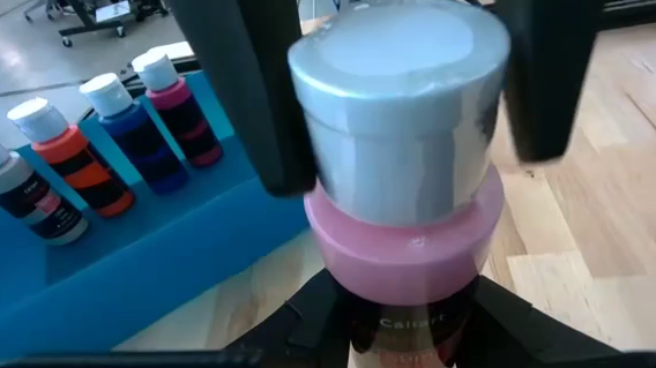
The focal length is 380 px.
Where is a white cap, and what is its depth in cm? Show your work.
Pixel: (103, 90)
Edges: (93, 104), (121, 84)
Size in pixels = √((121 - 93)² + (104 - 84)²) = 34 px
Physical size ≈ 2.4 cm
Distance from the camera = focal length × physical size / size in pixels = 380 × 2.4 / 34 = 26.8 cm
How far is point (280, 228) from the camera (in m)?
0.257
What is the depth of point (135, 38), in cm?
319.4
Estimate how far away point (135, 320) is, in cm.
23.0
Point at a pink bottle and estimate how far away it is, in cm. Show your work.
Pixel: (168, 90)
Edges: (162, 118), (194, 98)
Size in pixels = √((194 - 162)² + (118 - 98)²) = 38 px
Physical size ≈ 3.1 cm
Distance from the camera = focal length × physical size / size in pixels = 380 × 3.1 / 38 = 31.0 cm
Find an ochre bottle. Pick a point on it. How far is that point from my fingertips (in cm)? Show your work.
Where the fingertips would meet: at (397, 274), depth ≈ 11.0 cm
Ochre bottle: at (60, 143), depth ≈ 27.3 cm
Forward = object depth - fingertip depth = 27.3 - 11.0 = 16.3 cm
Right of the fingertips ≈ -23.3 cm
Down from the fingertips ≈ -6.7 cm
Distance = √(forward² + right² + down²) = √(16.3² + (-23.3)² + (-6.7)²) = 29.2 cm
